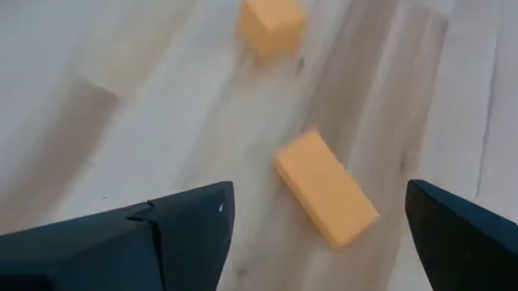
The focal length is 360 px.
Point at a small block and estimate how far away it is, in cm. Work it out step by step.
Position in the image: (272, 18)
Opposite edges: (240, 31), (305, 13)
Apparent span = √((305 - 240)² + (31 - 13)²) = 67 px
True span ≈ 4.4 cm
Distance from the camera = focal length × true span / apparent span = 360 × 4.4 / 67 = 23.6 cm
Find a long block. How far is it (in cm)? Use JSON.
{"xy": [325, 190], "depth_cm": 19.8}
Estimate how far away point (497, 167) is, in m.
0.248
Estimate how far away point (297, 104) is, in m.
0.232
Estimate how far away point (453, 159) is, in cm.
24.2
